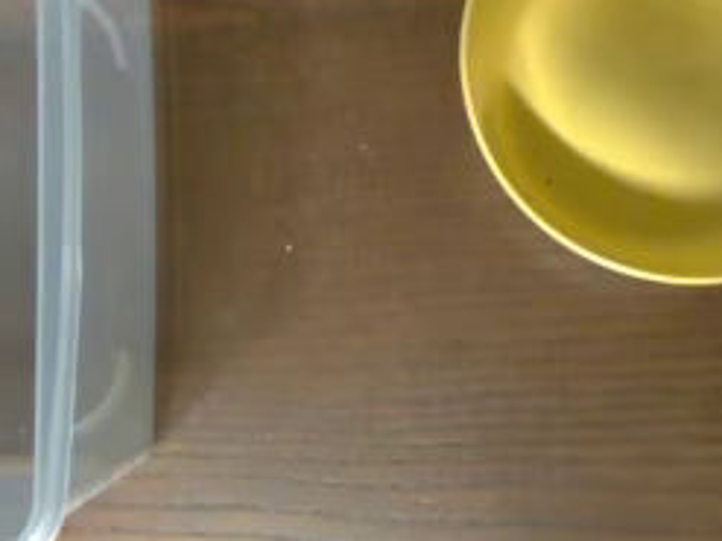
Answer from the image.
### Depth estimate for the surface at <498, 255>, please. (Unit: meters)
Somewhere near 0.286 m.

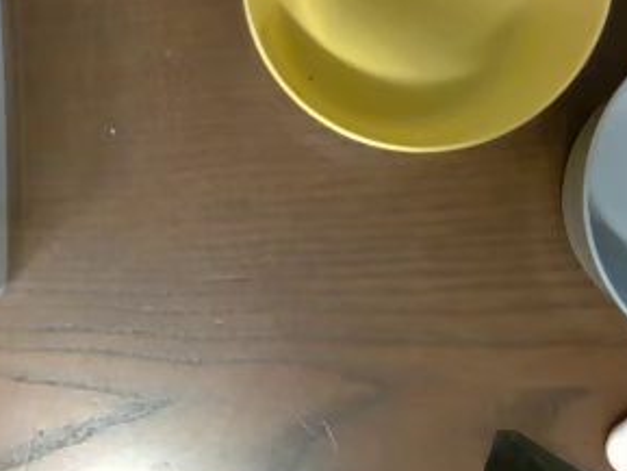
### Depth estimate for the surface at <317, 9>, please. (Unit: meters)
Somewhere near 0.276 m.

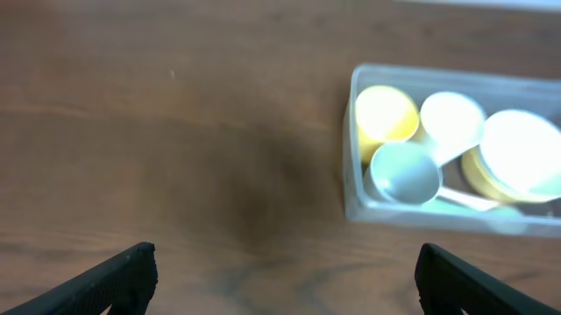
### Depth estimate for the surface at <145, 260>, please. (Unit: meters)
Somewhere near 0.091 m.

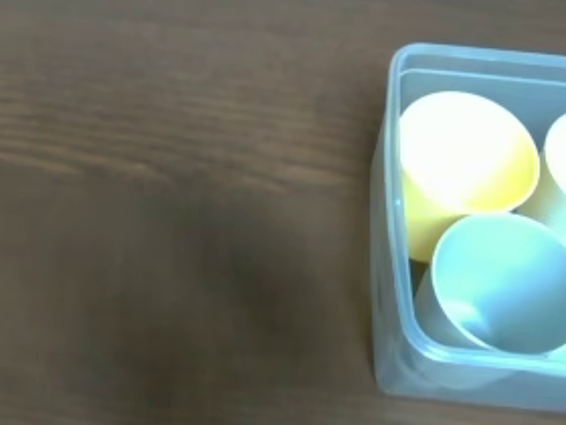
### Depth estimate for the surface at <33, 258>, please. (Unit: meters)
Somewhere near 0.386 m.

